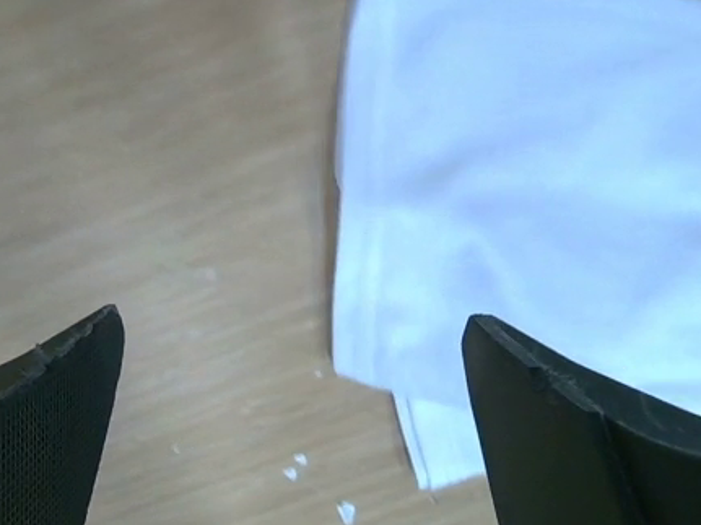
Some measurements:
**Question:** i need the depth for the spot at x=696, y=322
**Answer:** Its depth is about 304 mm.

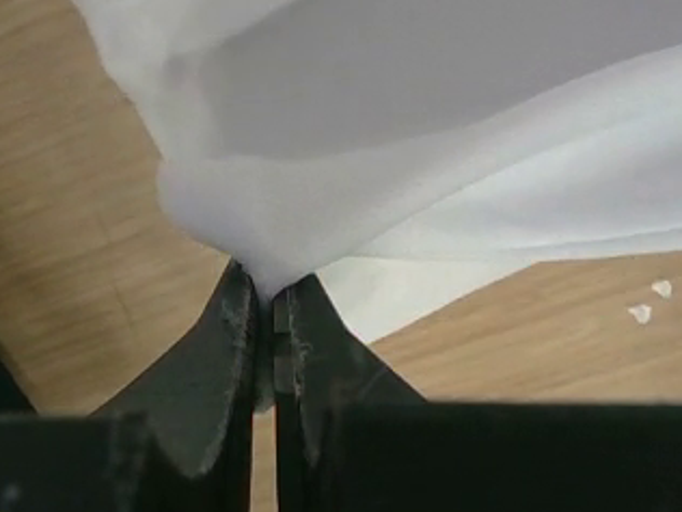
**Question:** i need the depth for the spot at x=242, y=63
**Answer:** Its depth is about 218 mm.

